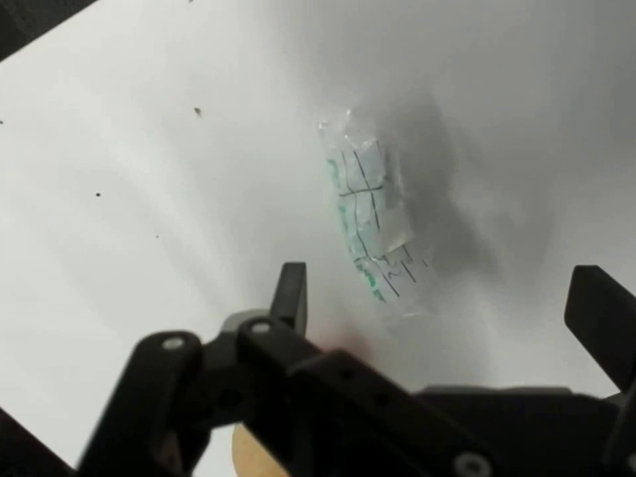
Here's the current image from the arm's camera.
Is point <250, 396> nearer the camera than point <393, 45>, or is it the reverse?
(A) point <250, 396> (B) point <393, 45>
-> A
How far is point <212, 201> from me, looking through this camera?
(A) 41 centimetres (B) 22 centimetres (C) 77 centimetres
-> B
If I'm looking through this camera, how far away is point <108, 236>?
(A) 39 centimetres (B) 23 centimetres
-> B
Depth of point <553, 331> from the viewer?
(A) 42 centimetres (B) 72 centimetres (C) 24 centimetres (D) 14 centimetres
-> C
